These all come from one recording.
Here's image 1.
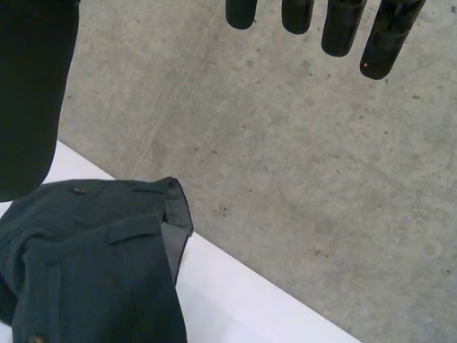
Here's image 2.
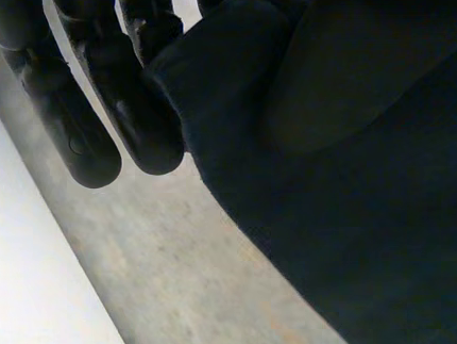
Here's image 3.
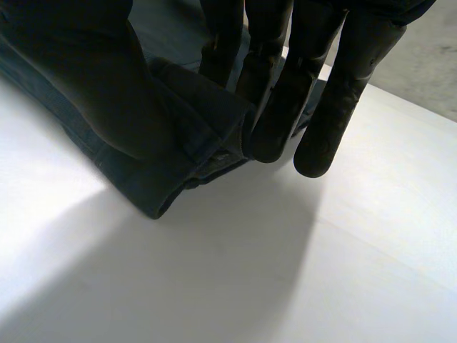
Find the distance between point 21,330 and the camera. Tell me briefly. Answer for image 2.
Approximately 506mm.
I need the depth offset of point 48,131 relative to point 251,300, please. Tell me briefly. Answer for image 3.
About 31mm.
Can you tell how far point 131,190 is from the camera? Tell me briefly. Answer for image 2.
The camera is 733mm from point 131,190.
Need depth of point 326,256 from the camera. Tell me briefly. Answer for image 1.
698mm or so.
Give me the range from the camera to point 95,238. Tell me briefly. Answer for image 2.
Estimated at 738mm.
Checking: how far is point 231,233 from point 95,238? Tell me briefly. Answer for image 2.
roughly 265mm
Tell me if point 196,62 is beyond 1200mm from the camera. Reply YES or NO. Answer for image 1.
NO
